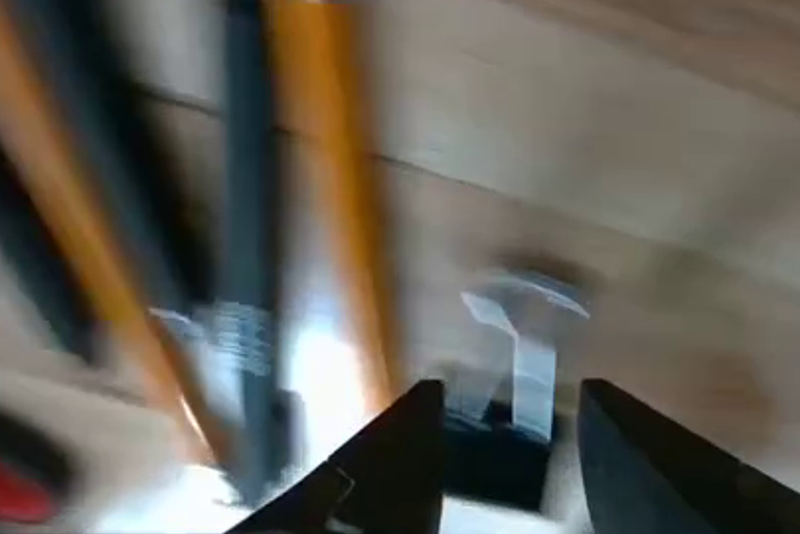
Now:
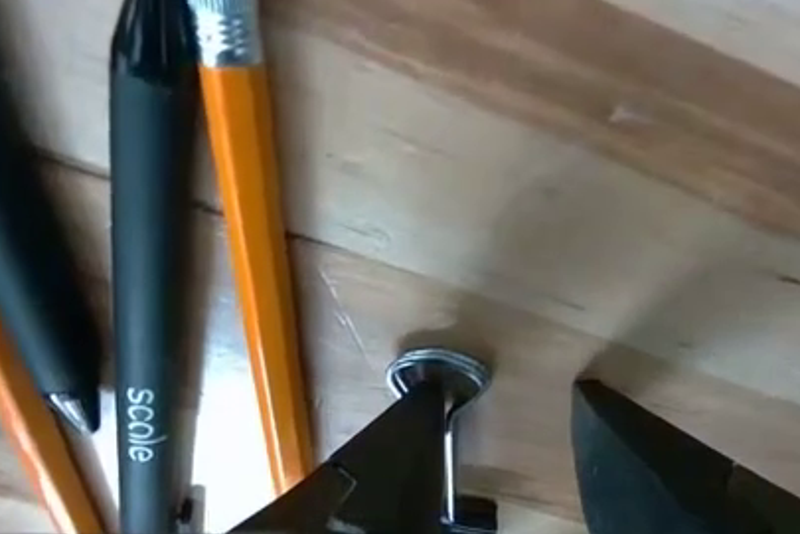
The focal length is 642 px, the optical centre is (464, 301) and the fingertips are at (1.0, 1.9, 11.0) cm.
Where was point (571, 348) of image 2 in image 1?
[641, 257]
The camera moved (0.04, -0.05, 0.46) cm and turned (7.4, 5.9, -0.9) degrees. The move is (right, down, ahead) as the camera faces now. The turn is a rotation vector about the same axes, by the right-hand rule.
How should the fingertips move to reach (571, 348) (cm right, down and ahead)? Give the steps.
Match in image 1: (641, 257)
Lens distortion: small
With the camera's turn undone = (641, 257) rotated by (-7.4, -5.9, 0.9) degrees = (571, 342)
Parallax in y = 342 - 348 = -6 px, too small to triangulate
Depth by eye ~ 9.8 cm
Right of the camera = (x - centre x) * depth / focal length = (571 - 464) * 9.8 / 642 = 1.6 cm
Down from the camera = (y - centre y) * depth / focal length = (348 - 301) * 9.8 / 642 = 0.7 cm
Offset = (right, down, depth) - fingertips = (1.6, 0.7, 9.8) - (1.0, 1.9, 11.0) = (0.6, -1.2, -1.2) cm
Between the fingers? maybe
